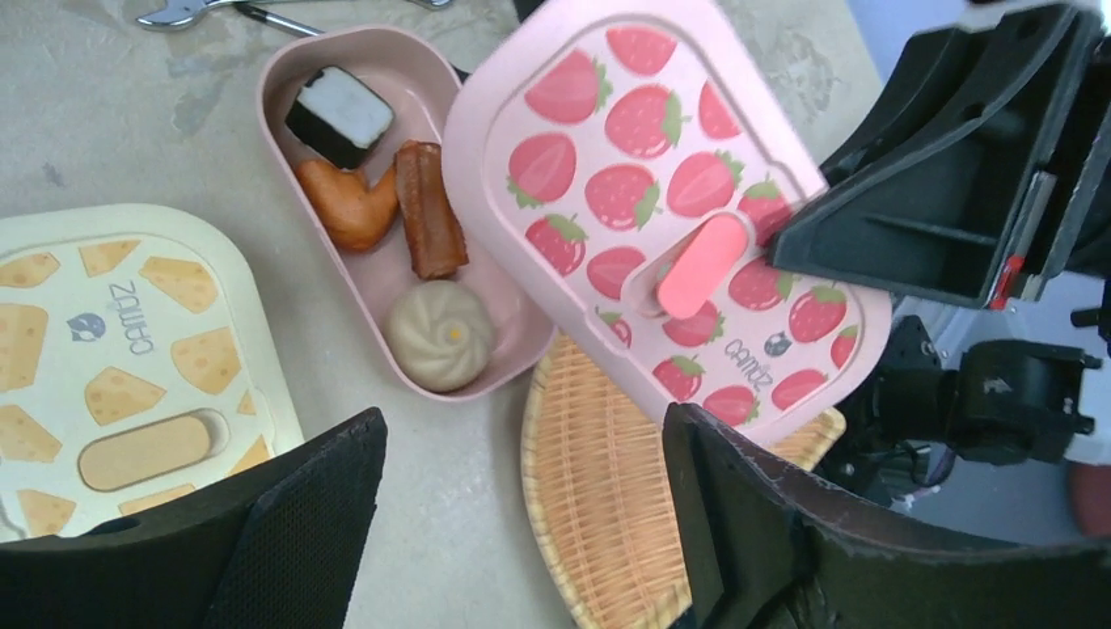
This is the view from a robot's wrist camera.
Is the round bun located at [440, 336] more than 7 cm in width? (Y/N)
N
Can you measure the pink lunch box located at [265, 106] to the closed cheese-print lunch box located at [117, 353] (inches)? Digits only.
4.9
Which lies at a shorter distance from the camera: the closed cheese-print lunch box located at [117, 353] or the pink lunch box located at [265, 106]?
closed cheese-print lunch box
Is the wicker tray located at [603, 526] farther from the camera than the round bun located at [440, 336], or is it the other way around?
wicker tray
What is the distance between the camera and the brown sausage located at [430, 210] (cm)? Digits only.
29.8
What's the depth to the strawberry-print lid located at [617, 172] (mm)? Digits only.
180
